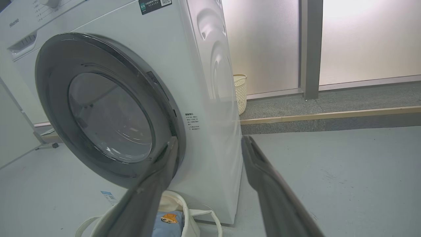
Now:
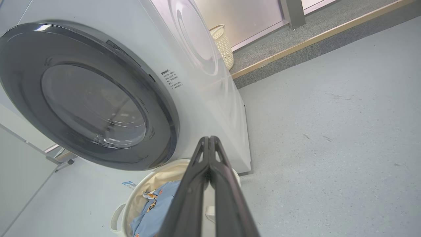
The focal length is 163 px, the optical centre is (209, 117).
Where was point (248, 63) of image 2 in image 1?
[257, 115]
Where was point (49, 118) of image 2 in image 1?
[66, 110]
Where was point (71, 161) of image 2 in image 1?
[56, 145]
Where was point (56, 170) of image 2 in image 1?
[37, 148]
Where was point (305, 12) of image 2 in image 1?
[320, 88]
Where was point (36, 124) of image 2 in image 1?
[51, 111]
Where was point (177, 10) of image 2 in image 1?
[216, 61]
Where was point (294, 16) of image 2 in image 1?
[309, 89]
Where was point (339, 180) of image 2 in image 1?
out of view
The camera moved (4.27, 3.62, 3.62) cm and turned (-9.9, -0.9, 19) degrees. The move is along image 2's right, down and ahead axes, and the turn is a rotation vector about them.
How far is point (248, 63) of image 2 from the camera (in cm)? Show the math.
Match in image 1: (257, 115)
Lens distortion: small
With the camera's turn undone = (257, 115) rotated by (9.9, 0.9, -19) degrees = (253, 70)
Parallax in y = 70 - 63 = 7 px, too small to triangulate
Depth ~ 103.9 cm
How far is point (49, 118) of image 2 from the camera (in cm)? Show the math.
Match in image 1: (66, 110)
Lens distortion: too large to triangulate
Depth ~ 49.5 cm
